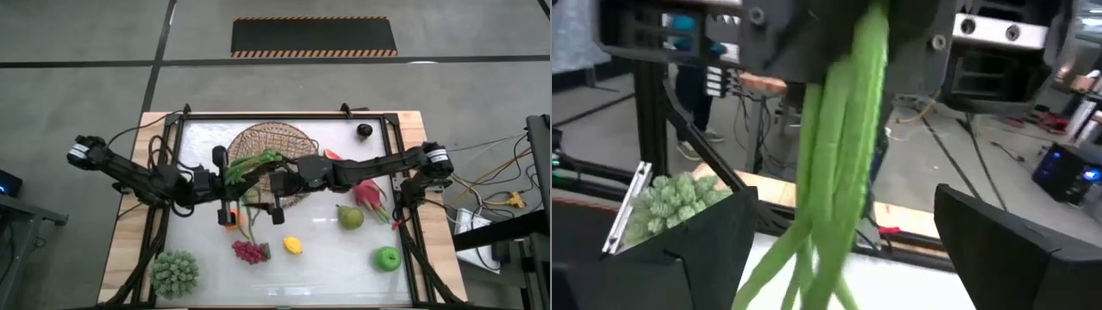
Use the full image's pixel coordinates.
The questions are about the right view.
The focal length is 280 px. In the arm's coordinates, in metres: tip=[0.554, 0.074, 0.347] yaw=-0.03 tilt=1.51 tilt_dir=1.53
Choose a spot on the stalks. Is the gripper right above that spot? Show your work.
Stalks: at (840, 146)
Spot straight below the gripper: (851, 200)
Offset right in the image ≈ -0.012 m
Offset up in the image ≈ -0.015 m, ignoring height (the point only appears above the landing spot because of the viewpoint)
Image right, in the arm's axes = (cos(yaw), sin(yaw)) = (cos(-0.03), sin(-0.03)) = (1.000, -0.030)
Image up, in the arm's axes = (-sin(yaw), cos(yaw)) = (0.030, 1.000)
Move = offset right · image right + offset up · image up = -0.012 · (1.000, -0.030) + (-0.015) · (0.030, 1.000) = (-0.012, -0.015) m
Goal = tip + move = (0.554, 0.074) + (-0.012, -0.015) = (0.542, 0.059) m
Length of the move = √((-0.012)² + (-0.015)²) = 0.019 m
Lined up (within 0.02 m)? 0.019 < 0.02, so yes
